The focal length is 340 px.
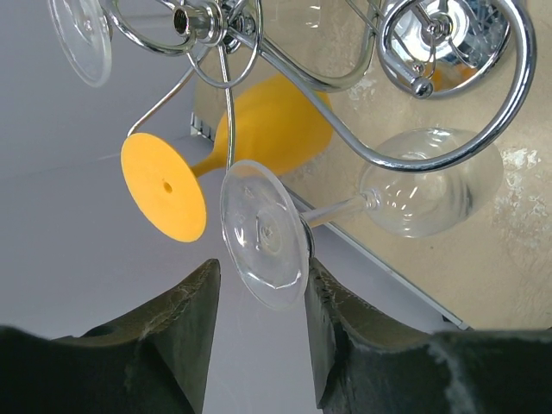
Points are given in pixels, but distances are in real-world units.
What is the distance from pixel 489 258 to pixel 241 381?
34.6 cm

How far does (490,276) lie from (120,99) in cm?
65.6

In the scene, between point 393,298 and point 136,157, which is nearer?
point 136,157

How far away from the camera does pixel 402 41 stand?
1.217 ft

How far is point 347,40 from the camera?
0.445m

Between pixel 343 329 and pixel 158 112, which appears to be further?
pixel 158 112

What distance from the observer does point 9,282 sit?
0.419 meters

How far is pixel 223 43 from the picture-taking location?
0.153 meters

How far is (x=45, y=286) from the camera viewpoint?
0.427 meters

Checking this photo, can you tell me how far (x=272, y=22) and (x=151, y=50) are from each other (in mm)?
451

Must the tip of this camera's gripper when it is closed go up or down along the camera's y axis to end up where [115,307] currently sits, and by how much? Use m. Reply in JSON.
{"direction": "down", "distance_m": 0.101}

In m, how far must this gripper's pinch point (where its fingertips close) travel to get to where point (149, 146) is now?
0.104

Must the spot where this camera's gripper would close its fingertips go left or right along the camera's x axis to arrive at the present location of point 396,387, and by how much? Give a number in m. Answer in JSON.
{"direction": "right", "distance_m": 0.025}

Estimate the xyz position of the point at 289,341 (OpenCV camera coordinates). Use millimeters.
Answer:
(12, 178, 450)

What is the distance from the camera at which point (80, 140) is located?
0.594 metres

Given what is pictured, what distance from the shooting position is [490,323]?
45.4 centimetres

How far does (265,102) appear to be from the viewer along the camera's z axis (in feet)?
0.858

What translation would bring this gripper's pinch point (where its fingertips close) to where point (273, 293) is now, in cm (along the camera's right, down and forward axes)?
(0.5, 1.7, 1.9)

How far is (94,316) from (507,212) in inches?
20.36

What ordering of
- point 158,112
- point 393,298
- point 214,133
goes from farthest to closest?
point 214,133
point 158,112
point 393,298

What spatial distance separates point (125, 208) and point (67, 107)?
19.0 centimetres

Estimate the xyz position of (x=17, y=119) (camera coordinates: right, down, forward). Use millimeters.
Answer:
(-401, -138, 506)

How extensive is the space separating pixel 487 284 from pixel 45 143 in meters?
0.707

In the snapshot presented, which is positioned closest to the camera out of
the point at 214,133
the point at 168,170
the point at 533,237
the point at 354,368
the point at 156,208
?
the point at 354,368

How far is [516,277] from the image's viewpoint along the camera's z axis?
0.411 m

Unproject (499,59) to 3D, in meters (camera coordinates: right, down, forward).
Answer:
(0.223, -0.153, 0.337)

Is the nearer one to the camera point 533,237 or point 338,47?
point 533,237
